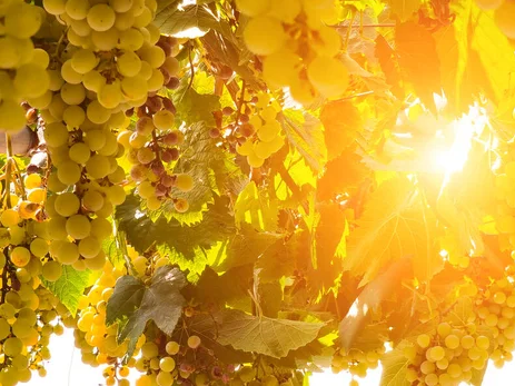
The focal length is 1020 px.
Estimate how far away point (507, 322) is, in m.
1.108
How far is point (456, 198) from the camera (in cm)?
80.3
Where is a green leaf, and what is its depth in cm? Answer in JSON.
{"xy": [263, 333], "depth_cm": 96.4}
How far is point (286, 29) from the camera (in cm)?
44.1
